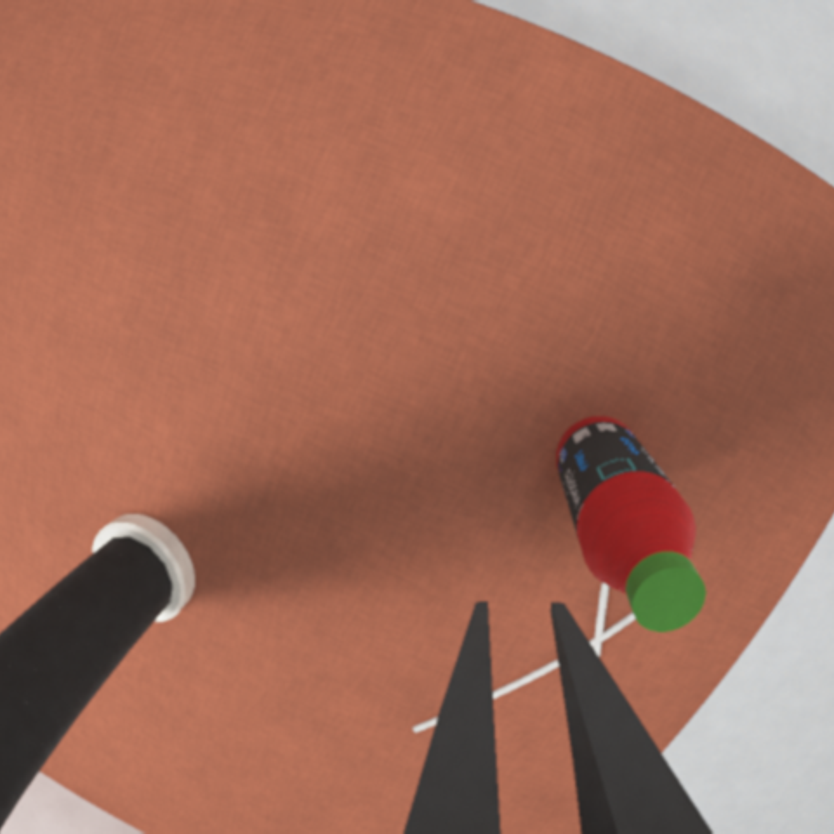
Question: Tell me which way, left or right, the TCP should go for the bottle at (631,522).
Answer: right

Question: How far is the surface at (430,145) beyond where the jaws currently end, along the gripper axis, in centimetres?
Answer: about 22 cm

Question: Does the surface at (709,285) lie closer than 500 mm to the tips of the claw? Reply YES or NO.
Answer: YES

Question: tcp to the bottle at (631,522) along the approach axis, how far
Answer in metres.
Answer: about 0.07 m

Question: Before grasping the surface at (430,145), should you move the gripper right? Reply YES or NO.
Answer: NO

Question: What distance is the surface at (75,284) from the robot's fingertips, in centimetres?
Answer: about 39 cm

